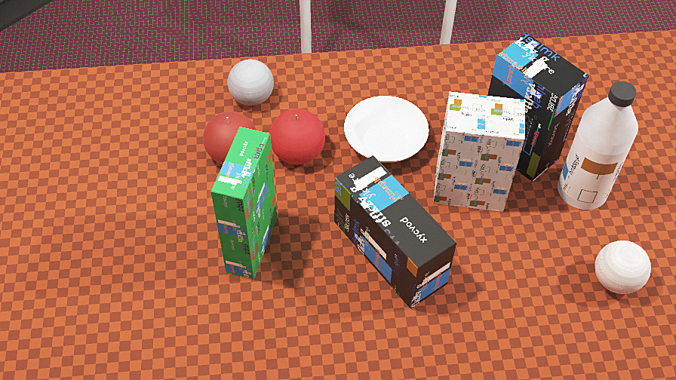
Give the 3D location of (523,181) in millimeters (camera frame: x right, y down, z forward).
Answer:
(256, -12, 1208)

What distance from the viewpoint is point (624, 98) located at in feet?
3.376

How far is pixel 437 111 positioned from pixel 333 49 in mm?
1346

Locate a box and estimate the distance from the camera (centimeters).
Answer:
[479, 151], 108.0 centimeters

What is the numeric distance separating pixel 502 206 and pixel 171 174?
1.488ft

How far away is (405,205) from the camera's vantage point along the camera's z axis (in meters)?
1.059

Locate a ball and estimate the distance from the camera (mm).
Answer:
(250,82), 1231 mm

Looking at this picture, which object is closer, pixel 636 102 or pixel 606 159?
pixel 606 159

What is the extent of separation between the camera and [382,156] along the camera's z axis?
1.226 meters

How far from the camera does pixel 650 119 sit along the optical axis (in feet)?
4.184

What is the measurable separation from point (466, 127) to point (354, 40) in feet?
5.222

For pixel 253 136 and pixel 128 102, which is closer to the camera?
pixel 253 136

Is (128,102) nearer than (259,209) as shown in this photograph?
No

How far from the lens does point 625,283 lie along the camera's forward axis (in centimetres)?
106.4

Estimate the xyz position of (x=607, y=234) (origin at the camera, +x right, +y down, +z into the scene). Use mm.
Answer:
(358, 59, 1160)

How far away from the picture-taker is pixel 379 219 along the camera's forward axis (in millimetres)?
1047

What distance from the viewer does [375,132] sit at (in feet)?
4.103

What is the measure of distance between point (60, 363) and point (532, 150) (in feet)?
2.155

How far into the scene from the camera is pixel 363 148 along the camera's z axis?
1230 mm
